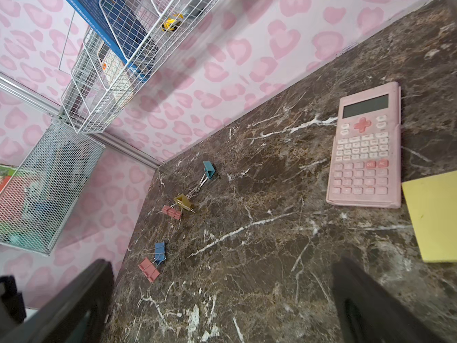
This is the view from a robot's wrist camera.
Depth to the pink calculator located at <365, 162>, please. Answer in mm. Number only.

289

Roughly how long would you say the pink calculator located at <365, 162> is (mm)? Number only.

161

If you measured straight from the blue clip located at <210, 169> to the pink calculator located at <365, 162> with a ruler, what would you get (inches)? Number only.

14.4

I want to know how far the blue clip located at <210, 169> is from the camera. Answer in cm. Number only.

58.8

